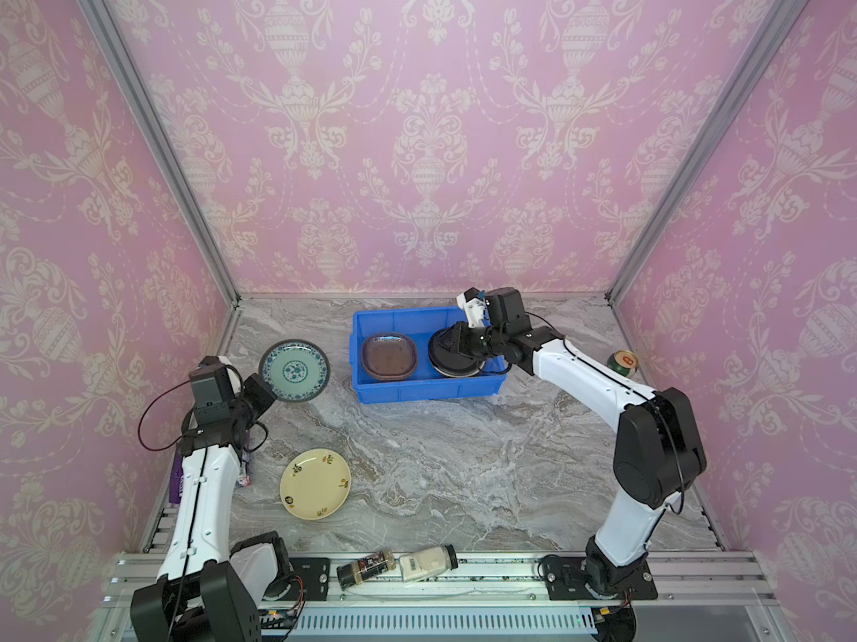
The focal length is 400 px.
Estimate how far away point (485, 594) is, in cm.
74.4
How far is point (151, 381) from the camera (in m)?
0.88
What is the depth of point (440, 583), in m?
0.76
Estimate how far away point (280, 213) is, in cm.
104.9
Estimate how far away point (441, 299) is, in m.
1.23
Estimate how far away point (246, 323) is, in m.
1.18
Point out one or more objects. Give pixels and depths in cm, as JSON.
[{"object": "yellow floral plate", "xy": [315, 483], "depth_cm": 86.8}, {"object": "smoky glass plate", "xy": [386, 356], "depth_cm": 105.9}, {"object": "dark spice grinder bottle", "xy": [349, 575], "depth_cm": 73.1}, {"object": "white bottle black cap", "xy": [429, 563], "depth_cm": 74.6}, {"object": "green drink can", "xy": [626, 362], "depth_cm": 93.8}]
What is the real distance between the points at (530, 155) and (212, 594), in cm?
98.6
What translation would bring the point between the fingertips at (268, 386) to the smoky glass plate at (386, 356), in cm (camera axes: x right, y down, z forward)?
24.1, -5.1, 21.5
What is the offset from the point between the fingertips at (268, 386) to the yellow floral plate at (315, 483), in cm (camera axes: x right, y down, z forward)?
9.3, 21.5, 2.4
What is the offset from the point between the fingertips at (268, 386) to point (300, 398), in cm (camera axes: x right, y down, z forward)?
6.5, 2.7, 0.6
